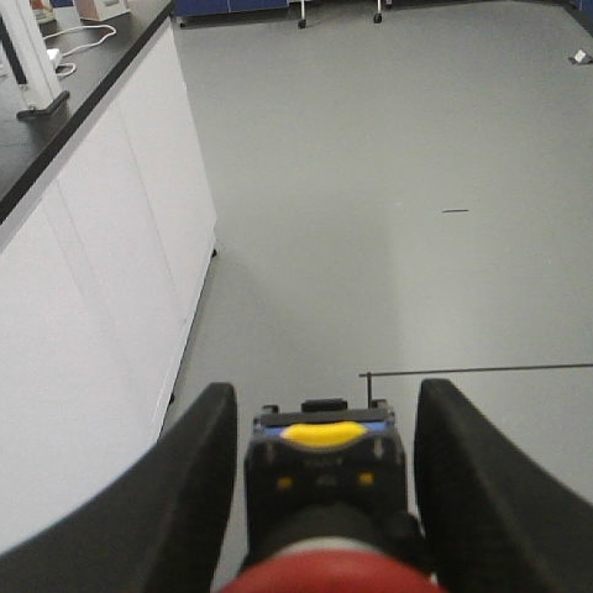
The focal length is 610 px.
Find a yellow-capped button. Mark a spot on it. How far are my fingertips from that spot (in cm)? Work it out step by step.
Where the fingertips would meet: at (330, 422), depth ≈ 12.0 cm
Yellow-capped button: at (337, 433), depth ≈ 11.2 cm
Ahead = object depth - fingertip depth = 11.2 - 12.0 = -0.8 cm
Right of the fingertips ≈ 0.1 cm
Down from the fingertips ≈ 0.0 cm
Distance = √(ahead² + right² + down²) = √((-0.8)² + 0.1² + 0.0²) = 0.8 cm
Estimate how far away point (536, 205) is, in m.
2.06
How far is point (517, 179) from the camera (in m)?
2.20
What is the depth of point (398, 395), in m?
1.45
